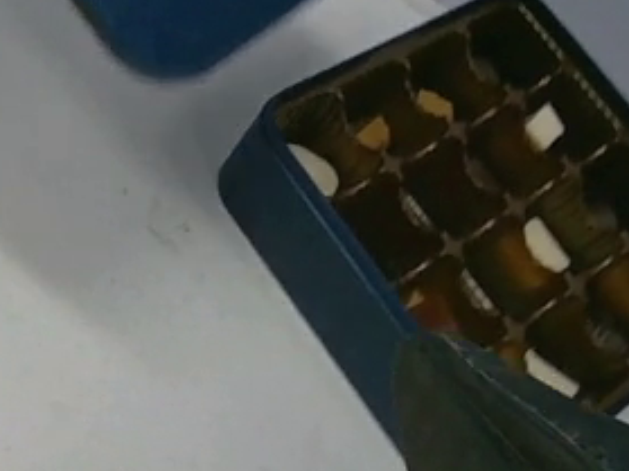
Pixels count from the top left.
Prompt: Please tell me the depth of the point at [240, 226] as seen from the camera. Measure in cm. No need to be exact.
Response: Around 44 cm

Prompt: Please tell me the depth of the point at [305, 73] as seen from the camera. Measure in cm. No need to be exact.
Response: Around 50 cm

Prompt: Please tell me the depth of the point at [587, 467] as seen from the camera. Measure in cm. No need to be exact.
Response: Around 9 cm

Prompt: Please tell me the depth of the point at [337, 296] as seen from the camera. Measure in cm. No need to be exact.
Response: Around 41 cm

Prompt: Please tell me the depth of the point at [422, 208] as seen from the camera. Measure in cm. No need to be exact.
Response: Around 44 cm

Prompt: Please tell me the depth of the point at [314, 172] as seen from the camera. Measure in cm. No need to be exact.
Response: Around 43 cm

